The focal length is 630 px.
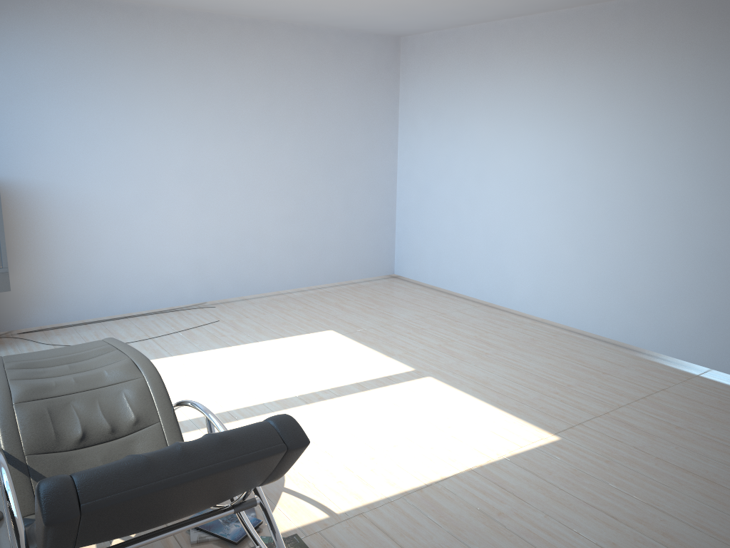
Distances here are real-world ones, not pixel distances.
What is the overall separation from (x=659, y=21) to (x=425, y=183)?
309 cm

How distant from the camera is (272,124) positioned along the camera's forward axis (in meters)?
6.77

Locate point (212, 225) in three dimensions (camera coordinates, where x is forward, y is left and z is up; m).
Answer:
(6.59, 1.59, 0.50)

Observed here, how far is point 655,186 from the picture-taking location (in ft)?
17.1

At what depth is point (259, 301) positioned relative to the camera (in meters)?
6.91

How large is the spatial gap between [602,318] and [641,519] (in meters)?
2.89

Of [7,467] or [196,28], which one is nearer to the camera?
[7,467]

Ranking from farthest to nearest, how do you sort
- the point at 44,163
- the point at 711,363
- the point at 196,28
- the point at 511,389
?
the point at 196,28 > the point at 44,163 > the point at 711,363 > the point at 511,389

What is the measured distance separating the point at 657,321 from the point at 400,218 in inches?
137

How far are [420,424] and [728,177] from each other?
298 centimetres

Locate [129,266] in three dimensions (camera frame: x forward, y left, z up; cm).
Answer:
(616, 230, 7)

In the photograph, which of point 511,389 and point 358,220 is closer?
point 511,389

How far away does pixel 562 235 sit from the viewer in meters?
6.00

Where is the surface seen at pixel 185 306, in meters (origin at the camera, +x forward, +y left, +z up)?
(6.58, 1.87, -0.34)

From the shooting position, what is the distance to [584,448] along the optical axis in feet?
12.4

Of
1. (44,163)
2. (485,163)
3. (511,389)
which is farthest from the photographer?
(485,163)

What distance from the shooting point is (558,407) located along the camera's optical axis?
435 centimetres

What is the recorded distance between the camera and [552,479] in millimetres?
3446

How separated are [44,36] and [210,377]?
3260 millimetres

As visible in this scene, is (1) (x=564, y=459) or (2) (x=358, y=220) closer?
(1) (x=564, y=459)

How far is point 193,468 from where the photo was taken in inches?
68.2

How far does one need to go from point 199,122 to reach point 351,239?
2296 mm

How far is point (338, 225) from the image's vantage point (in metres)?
7.53
